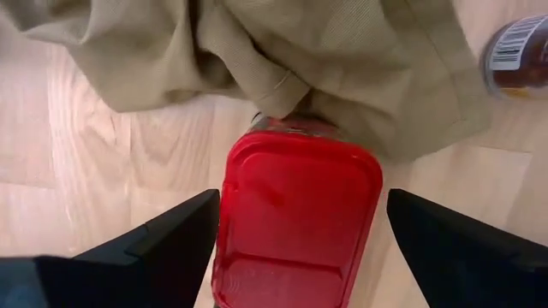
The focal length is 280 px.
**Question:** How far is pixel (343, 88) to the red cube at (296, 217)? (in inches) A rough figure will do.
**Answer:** 2 in

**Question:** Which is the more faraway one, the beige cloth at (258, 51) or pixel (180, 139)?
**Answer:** pixel (180, 139)

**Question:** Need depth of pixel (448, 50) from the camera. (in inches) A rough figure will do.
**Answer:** 5 in

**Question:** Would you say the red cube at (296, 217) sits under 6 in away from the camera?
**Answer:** yep

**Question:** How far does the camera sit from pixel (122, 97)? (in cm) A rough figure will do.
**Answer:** 14 cm

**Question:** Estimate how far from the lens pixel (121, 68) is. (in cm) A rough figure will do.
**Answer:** 12 cm

